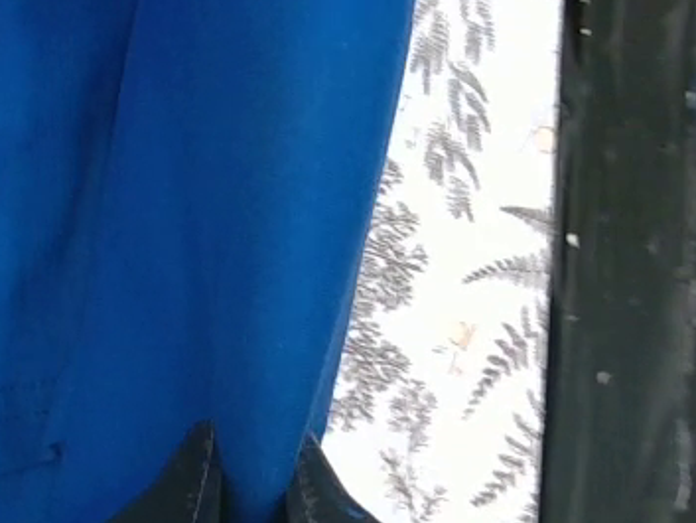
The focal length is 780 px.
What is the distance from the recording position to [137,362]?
0.150 meters

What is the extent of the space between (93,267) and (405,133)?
10.8 centimetres

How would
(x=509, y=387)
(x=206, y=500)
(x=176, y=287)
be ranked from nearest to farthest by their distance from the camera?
(x=206, y=500) → (x=176, y=287) → (x=509, y=387)

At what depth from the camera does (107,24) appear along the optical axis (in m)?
0.175

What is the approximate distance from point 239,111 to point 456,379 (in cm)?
14.5

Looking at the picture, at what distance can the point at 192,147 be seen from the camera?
0.462 feet

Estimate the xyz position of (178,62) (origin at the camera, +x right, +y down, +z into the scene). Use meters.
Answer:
(-0.032, -0.037, 0.147)

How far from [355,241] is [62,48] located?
89 millimetres

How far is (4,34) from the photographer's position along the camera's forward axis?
165mm

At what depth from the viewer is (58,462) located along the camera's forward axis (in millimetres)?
169

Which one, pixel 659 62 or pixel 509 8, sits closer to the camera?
pixel 509 8

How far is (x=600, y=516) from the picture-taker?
28.2 cm

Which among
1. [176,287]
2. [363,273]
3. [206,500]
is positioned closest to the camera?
[206,500]

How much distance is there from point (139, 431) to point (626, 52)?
22.9 cm

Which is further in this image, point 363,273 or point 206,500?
point 363,273

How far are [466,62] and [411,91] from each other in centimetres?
2.4

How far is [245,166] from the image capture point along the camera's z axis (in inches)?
4.92

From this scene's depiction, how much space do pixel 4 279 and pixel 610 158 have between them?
0.699 feet

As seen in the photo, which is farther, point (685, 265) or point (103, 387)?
point (685, 265)

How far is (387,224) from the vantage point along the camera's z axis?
0.235m

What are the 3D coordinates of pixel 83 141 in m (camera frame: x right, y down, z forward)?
(-0.060, -0.027, 0.173)

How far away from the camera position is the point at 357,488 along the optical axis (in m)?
0.226

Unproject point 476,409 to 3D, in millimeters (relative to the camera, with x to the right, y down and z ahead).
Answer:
(41, 48, 251)
